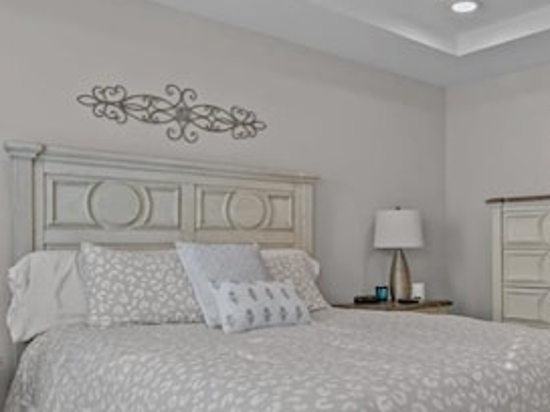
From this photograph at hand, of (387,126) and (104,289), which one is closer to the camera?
(104,289)

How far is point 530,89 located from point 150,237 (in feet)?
9.59

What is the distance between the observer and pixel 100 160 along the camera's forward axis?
336 cm

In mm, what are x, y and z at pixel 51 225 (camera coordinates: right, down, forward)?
(-1007, 100, 3224)

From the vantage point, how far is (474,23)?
4.07m

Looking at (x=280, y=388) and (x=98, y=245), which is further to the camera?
(x=98, y=245)

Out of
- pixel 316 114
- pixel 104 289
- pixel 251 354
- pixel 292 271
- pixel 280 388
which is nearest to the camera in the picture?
pixel 280 388

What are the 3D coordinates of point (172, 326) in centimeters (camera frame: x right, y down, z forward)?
(-41, 52, 279)

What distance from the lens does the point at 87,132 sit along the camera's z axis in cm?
344

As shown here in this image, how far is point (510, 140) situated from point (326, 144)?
1.45m

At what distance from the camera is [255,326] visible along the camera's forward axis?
2.73m

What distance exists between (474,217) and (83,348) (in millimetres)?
3349

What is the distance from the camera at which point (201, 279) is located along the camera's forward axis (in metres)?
2.97

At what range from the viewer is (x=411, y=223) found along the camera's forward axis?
429 centimetres

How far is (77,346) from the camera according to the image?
2.50 meters

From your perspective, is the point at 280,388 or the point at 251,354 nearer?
the point at 280,388

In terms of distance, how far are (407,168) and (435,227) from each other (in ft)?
1.92

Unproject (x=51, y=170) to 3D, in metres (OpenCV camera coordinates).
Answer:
(-1.01, -0.16, 3.25)

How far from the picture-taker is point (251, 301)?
2.78 meters

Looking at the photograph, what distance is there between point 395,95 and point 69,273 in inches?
109

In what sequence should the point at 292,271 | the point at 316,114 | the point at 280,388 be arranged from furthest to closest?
the point at 316,114, the point at 292,271, the point at 280,388

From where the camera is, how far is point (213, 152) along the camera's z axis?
384 centimetres

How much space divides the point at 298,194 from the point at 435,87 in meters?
1.81
